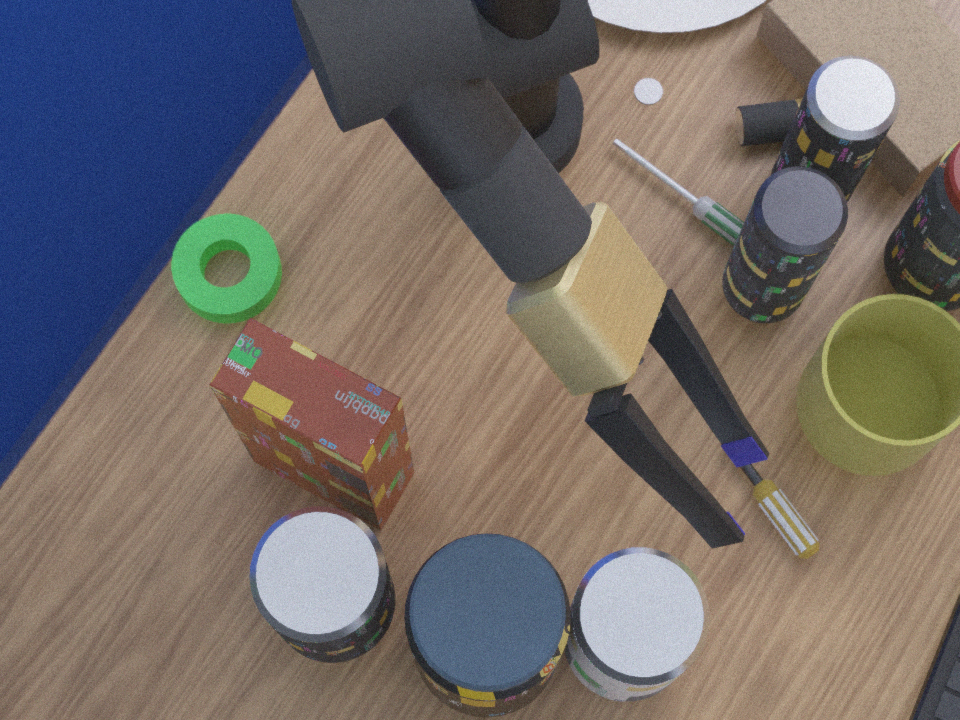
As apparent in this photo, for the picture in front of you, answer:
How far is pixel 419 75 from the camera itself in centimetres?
72.7

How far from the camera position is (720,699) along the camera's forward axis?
3.221 ft

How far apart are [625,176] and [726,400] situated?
0.816 ft

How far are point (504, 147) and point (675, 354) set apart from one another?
6.82 inches

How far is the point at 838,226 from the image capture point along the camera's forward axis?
923mm

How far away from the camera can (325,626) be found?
2.901 feet

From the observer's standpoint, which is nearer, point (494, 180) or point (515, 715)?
point (494, 180)

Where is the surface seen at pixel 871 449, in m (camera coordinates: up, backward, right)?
(-0.052, -0.963, 0.227)

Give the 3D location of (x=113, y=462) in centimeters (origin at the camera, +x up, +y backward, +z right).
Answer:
(-6.3, -102.2, -22.6)

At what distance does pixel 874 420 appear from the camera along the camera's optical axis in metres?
1.026

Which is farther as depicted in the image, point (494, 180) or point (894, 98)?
point (894, 98)

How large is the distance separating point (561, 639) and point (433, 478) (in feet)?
0.606

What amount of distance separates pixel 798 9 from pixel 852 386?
0.244 meters

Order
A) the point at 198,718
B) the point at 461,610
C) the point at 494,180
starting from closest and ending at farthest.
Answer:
the point at 494,180 → the point at 461,610 → the point at 198,718

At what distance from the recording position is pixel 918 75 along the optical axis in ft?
3.441

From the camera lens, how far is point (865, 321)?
1.007 m

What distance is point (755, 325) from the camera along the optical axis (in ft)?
3.436
